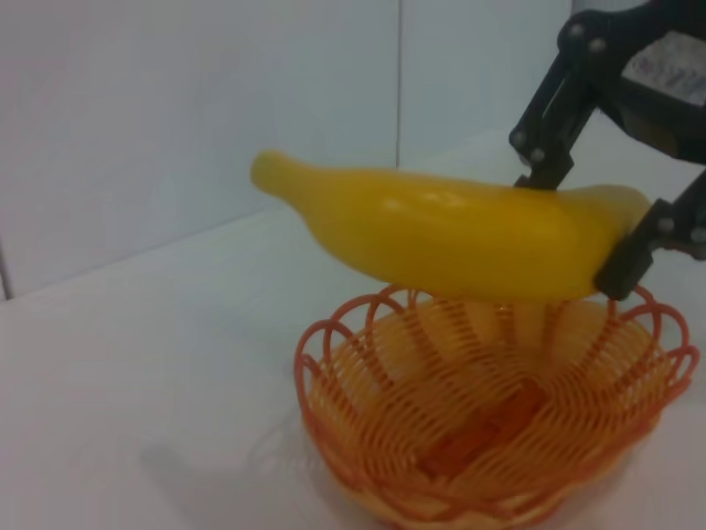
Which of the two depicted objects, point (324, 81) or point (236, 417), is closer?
point (236, 417)

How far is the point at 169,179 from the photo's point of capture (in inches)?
18.86

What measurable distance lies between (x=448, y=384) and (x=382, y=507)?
10.1 centimetres

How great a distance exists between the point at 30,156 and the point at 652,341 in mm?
350

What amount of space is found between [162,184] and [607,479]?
344mm

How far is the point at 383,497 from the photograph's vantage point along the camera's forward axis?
19.9 centimetres

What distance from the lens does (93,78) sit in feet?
1.365

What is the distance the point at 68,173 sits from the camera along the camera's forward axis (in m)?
0.422

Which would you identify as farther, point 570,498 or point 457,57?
point 457,57

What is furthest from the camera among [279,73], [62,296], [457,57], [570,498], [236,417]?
[457,57]

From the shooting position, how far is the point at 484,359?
0.313 meters

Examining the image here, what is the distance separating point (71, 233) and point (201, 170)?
107 millimetres

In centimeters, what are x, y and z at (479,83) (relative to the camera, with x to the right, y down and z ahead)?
(15.1, -20.9, 76.5)

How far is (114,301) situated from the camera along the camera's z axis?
1.357ft

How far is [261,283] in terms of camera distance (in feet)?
1.423

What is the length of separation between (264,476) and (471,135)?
23.34 inches

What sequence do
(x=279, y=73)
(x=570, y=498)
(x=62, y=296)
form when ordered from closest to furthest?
(x=570, y=498) < (x=62, y=296) < (x=279, y=73)

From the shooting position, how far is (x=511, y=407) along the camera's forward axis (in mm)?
291

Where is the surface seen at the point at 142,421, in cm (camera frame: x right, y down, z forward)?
(-9.1, 6.9, 30.5)

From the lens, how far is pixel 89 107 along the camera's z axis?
0.419 m

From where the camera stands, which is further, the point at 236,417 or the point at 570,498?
the point at 236,417

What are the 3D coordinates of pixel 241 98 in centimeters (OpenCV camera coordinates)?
(-7.9, -12.8, 50.8)

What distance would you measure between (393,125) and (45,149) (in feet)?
1.147
